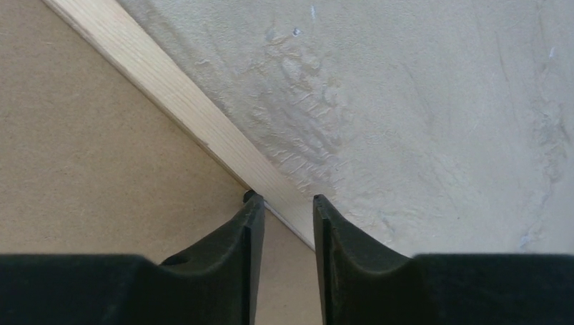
Give the 3D distance separating pixel x=82, y=193 and pixel x=444, y=70.
A) 14.3 centimetres
B) 20.9 centimetres
B
depth from camera for pixel x=269, y=264
A) 37.1 centimetres
B) 17.5 centimetres
B
Which is closer to the camera if you compare pixel x=444, y=70 and pixel x=82, y=193?
A) pixel x=444, y=70
B) pixel x=82, y=193
B
Given pixel x=148, y=67 and pixel x=453, y=159, return the one farther from the camera.
A) pixel x=148, y=67
B) pixel x=453, y=159
B
How much is the distance from pixel x=148, y=67 to pixel x=269, y=264?
A) 6.4 centimetres
B) 11.7 centimetres
B
Say the depth of pixel x=433, y=217.
A) 13.0 centimetres
B) 40.5 centimetres
C) 7.3 centimetres
D) 22.9 centimetres
D
What distance is there between pixel x=361, y=154 and pixel x=453, y=159?
A) 17.4 centimetres
B) 36.6 centimetres
C) 76.8 centimetres
D) 8.3 centimetres
D
Find the distance between pixel x=361, y=154 and the camera.
A) 10.5 centimetres
B) 18.7 centimetres
B
